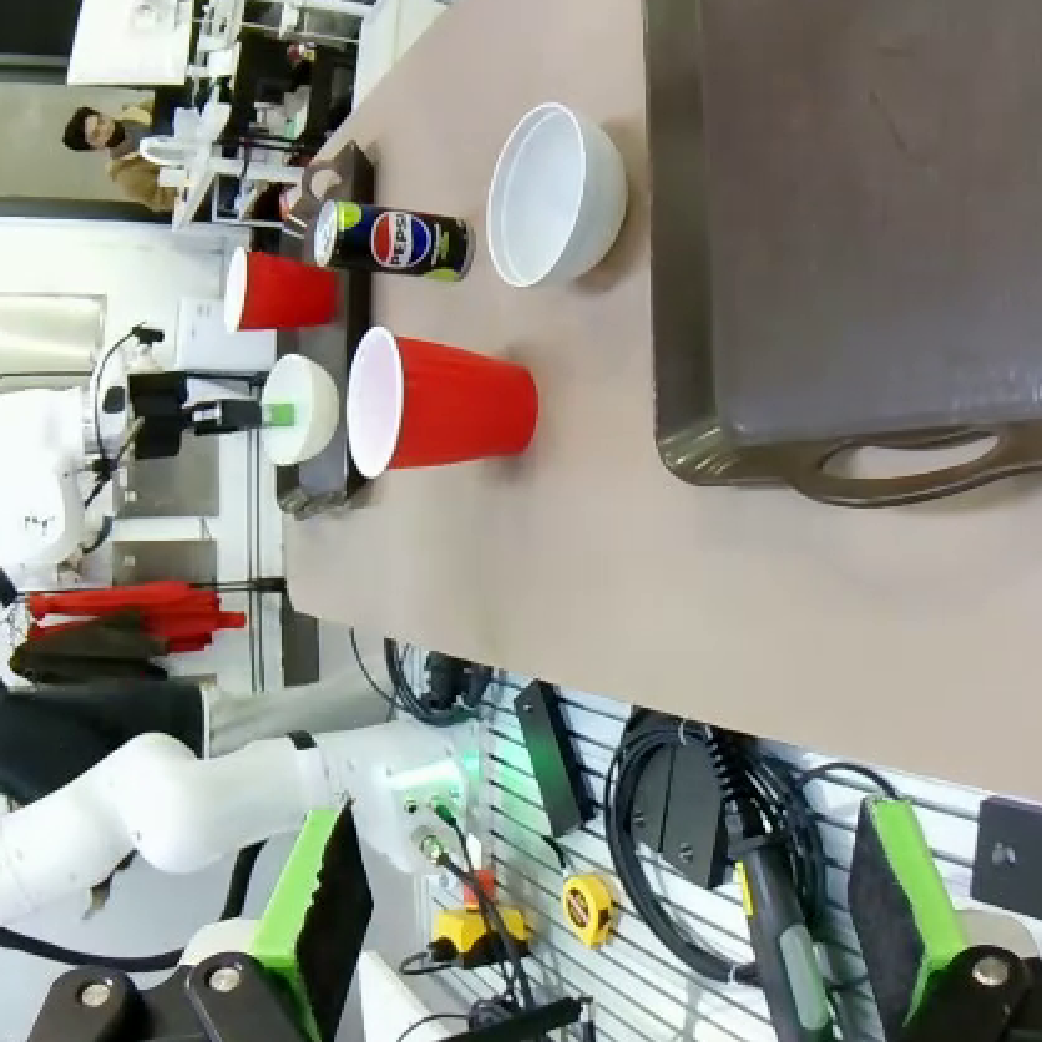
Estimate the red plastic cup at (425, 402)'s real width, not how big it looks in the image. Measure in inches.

From the image, the width of the red plastic cup at (425, 402) is estimated at 3.1 in.

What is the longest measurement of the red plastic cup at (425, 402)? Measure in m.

Along its longest axis, the red plastic cup at (425, 402) measures 0.131 m.

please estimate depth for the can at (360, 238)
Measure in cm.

From where the picture was taken, the can at (360, 238) is about 62.5 cm away.

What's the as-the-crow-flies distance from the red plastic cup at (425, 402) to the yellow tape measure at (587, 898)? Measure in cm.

In the real scene, the red plastic cup at (425, 402) and the yellow tape measure at (587, 898) are separated by 49.7 cm, point to point.

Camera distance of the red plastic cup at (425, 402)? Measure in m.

The estimated depth of the red plastic cup at (425, 402) from the camera is 0.544 m.

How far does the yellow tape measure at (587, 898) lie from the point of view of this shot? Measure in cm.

The yellow tape measure at (587, 898) has a depth from the camera of 80.7 cm.

